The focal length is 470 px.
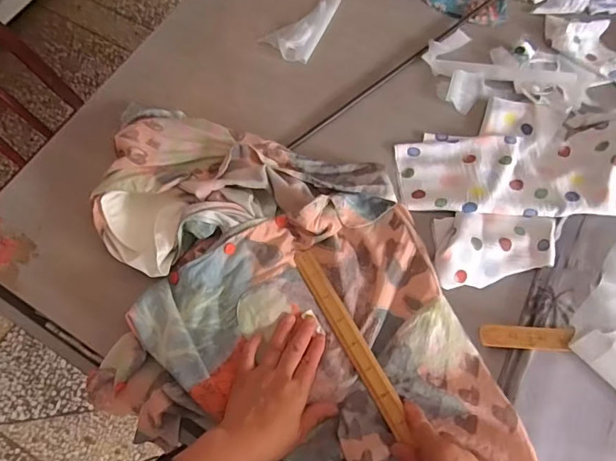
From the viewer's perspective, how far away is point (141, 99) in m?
0.72

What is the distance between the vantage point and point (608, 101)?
0.72 meters

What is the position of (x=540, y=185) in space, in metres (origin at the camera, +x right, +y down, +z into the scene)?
(0.311, -0.060, 0.641)

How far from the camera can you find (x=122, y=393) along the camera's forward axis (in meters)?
0.56

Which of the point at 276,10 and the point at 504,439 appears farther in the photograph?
the point at 276,10

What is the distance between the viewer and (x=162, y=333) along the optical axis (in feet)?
1.75

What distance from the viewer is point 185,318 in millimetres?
560

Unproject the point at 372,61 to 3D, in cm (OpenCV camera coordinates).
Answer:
(10.2, -26.8, 75.5)

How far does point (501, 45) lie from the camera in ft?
2.47

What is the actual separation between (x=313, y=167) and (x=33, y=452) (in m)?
1.22

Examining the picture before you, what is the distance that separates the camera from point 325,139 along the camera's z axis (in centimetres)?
69.2

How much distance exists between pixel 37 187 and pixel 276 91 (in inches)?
15.05

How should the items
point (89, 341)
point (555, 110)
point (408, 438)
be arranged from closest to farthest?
point (408, 438), point (89, 341), point (555, 110)

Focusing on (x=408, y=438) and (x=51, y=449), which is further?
(x=51, y=449)

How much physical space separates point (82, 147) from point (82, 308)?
0.24 meters

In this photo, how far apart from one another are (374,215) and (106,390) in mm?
413

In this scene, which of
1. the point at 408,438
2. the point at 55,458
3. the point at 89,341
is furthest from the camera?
the point at 55,458

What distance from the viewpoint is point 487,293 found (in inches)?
24.05

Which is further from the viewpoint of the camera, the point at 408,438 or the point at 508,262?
the point at 508,262

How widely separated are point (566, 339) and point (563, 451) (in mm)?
124

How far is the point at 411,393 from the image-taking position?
1.778 ft

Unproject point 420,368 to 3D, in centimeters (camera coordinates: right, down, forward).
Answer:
(13.2, 16.3, 54.8)

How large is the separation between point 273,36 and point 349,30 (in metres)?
0.13
